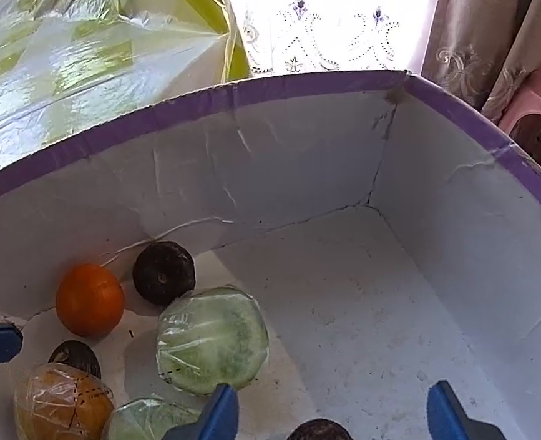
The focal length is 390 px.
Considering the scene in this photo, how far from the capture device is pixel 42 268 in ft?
0.69

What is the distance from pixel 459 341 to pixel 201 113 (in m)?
0.20

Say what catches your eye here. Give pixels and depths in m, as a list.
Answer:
- box [274, 91]: 0.198 m

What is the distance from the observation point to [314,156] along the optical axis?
0.24m

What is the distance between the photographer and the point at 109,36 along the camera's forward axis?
27.6 centimetres

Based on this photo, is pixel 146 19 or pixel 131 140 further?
pixel 146 19

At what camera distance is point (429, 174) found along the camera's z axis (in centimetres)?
22.0

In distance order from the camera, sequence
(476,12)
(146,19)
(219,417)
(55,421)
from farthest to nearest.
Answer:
(476,12)
(146,19)
(55,421)
(219,417)

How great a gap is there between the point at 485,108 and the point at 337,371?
98.5 cm

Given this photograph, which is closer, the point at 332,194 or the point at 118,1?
the point at 332,194

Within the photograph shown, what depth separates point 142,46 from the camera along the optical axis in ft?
0.80

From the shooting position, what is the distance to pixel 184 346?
0.612 ft

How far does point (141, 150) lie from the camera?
19.3 cm

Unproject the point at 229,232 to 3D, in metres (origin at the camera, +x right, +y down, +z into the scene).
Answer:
(-0.028, 0.008, 0.262)

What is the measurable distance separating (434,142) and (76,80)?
0.763 ft

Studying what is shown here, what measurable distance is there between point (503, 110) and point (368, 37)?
1.371 feet

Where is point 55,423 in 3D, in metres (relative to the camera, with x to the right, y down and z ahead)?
(-0.111, 0.091, 0.148)

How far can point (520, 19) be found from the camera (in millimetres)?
690
